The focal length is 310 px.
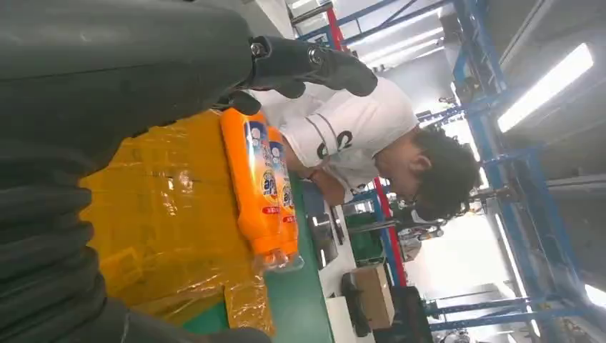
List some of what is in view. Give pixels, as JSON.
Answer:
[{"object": "yellow sheet", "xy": [164, 229]}]

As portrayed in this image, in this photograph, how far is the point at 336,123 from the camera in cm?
80.8

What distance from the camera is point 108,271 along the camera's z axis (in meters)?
0.28
